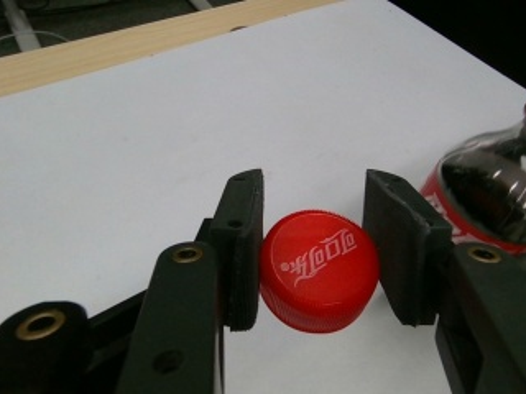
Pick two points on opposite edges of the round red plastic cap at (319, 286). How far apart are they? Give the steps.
Physical size ~ 3.2 cm
Edge pixels: (319, 210), (319, 332)
Size in the image = 332 - 210 = 122 px
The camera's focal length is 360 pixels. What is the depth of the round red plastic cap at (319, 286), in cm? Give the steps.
Distance = focal length * physical size / size in the image = 360 * 3.2 / 122 = 9.4 cm
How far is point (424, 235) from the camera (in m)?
0.079
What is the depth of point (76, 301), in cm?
24.5
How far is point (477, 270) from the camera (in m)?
0.069
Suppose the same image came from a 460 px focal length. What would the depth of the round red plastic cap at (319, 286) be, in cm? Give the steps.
Distance = focal length * physical size / size in the image = 460 * 3.2 / 122 = 12.1 cm
